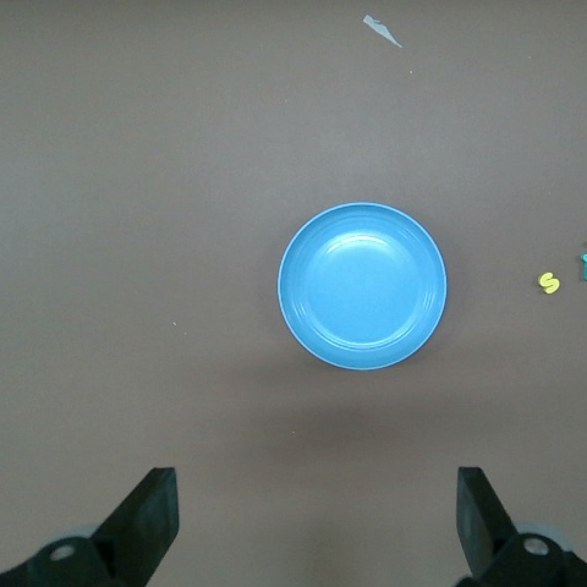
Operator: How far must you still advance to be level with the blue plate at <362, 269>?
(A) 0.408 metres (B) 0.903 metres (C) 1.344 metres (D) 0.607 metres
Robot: A
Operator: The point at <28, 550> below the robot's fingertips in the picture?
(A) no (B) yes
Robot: B
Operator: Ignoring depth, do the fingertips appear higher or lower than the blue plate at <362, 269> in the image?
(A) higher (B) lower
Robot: B
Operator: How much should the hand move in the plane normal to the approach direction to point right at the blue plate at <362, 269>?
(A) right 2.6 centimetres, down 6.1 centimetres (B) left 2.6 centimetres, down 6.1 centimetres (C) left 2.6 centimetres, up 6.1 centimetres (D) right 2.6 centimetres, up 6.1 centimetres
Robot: D
